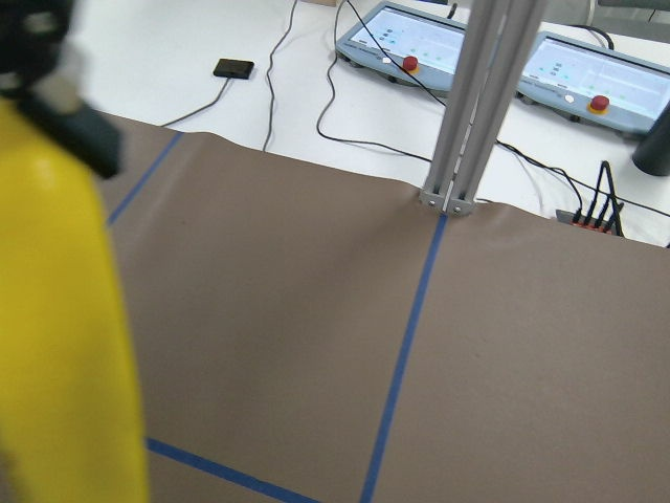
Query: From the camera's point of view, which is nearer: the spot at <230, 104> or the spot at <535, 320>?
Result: The spot at <535, 320>.
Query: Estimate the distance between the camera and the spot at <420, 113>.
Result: 81.0 centimetres.
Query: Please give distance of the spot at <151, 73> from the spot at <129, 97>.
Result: 6.6 centimetres.
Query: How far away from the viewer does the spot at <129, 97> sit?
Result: 82.2 centimetres.
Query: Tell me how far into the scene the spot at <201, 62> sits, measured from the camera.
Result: 86.9 centimetres.
